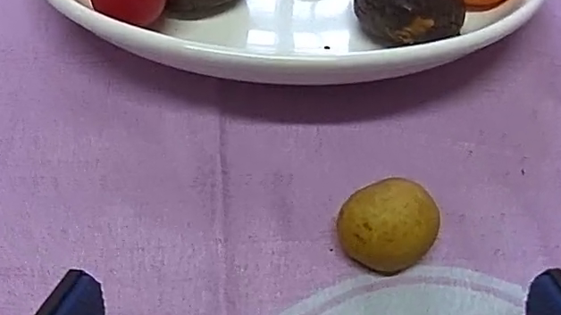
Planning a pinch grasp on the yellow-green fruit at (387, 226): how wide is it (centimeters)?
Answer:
2.9 centimeters.
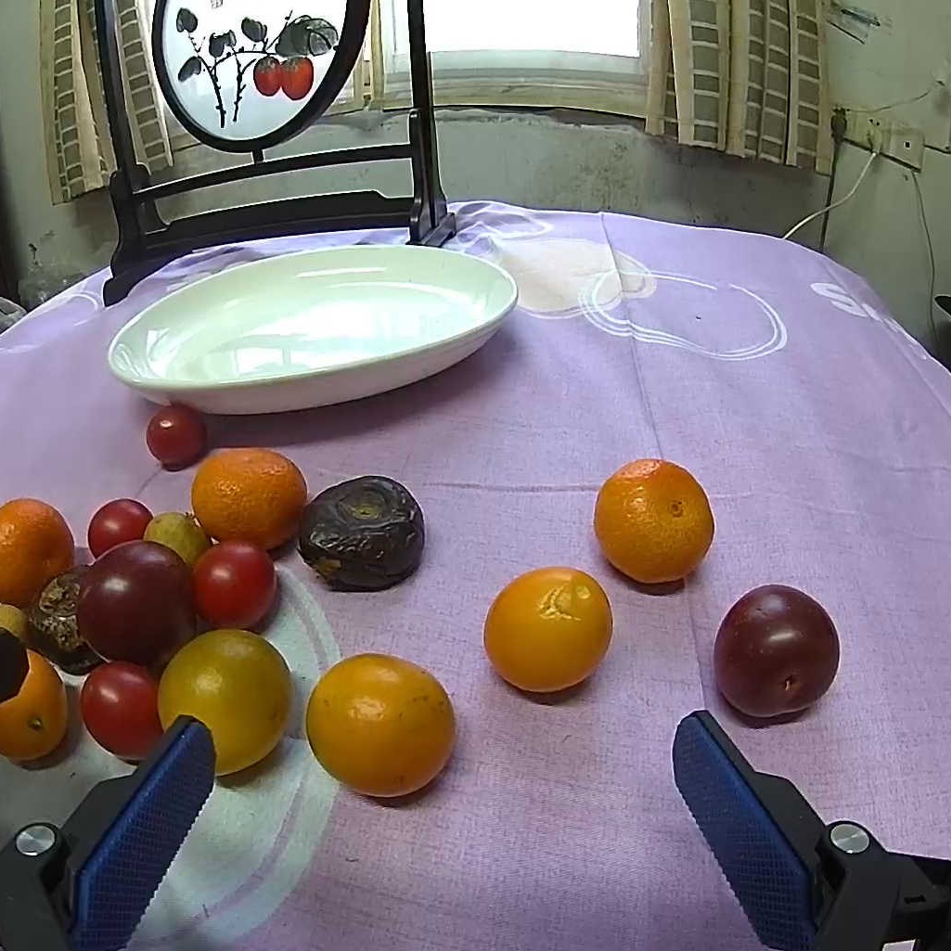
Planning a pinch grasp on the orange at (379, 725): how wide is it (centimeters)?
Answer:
3.7 centimeters.
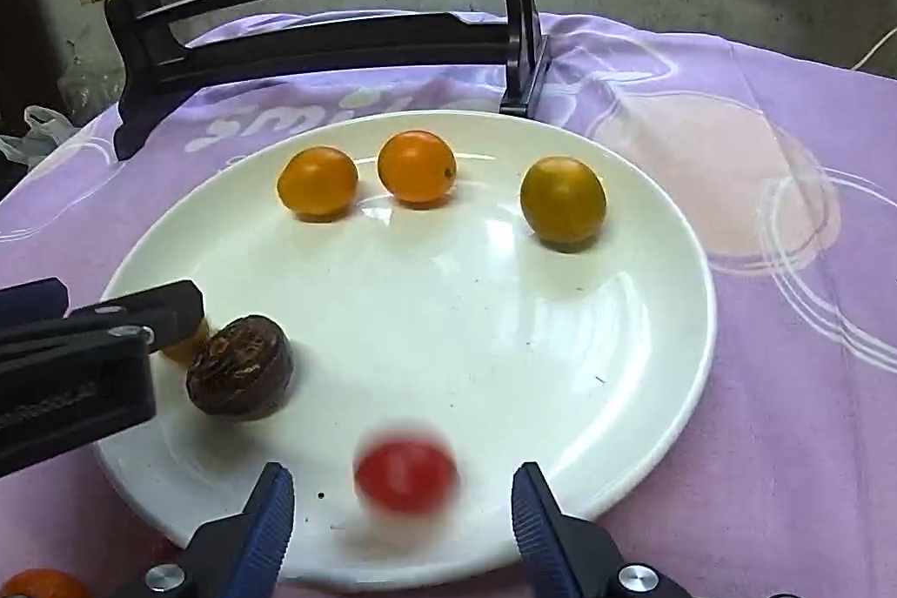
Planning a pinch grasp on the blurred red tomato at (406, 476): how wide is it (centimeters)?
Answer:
3.2 centimeters.
